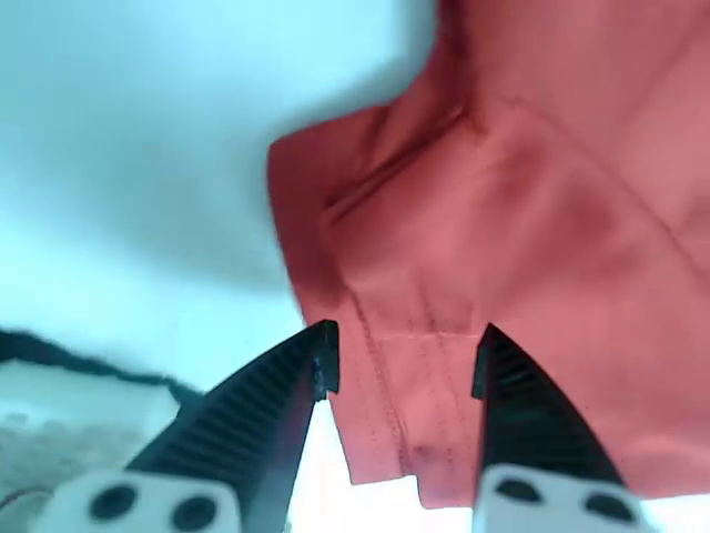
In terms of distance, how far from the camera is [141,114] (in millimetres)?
120

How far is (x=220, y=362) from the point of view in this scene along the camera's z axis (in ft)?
0.51

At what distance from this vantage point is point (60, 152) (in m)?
0.12

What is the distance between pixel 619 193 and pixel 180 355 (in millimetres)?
132

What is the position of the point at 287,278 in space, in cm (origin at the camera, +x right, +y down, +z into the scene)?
(-1.7, 0.5, 14.2)

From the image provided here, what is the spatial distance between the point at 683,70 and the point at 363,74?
7.4 centimetres

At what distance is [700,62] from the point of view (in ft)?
0.38

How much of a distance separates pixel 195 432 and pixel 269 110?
72 mm

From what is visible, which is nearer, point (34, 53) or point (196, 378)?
point (34, 53)

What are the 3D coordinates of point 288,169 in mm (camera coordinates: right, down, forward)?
(-15, -23, 128)

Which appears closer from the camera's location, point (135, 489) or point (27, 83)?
point (135, 489)

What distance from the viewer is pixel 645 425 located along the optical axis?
157 millimetres

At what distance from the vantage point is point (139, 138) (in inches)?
4.83

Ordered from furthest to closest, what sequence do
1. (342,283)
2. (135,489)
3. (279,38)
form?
(342,283)
(279,38)
(135,489)

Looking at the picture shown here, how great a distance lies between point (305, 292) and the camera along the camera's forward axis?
0.467ft

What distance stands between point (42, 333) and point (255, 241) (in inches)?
2.88

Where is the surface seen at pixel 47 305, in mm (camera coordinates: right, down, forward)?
(-88, 14, 147)

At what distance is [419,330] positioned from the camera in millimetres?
141

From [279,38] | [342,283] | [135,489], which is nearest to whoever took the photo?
[135,489]

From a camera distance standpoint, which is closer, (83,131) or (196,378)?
(83,131)

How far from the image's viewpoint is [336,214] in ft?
0.44

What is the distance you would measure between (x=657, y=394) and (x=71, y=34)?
0.18 m

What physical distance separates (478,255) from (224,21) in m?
0.08
